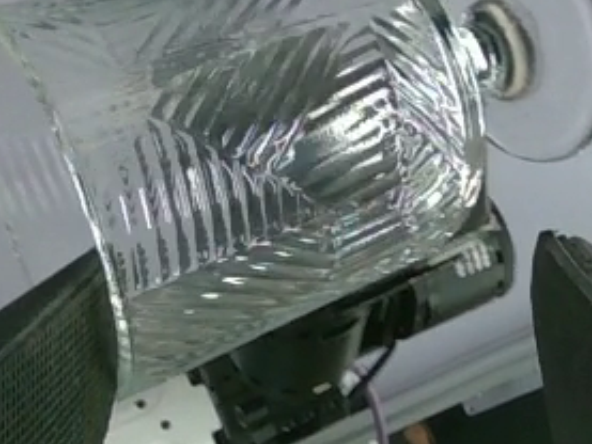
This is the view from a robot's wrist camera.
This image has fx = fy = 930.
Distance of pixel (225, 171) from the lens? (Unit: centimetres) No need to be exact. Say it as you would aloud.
fourteen centimetres
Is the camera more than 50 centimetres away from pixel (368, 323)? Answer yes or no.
no
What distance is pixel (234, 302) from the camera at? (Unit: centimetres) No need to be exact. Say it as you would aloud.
fifteen centimetres
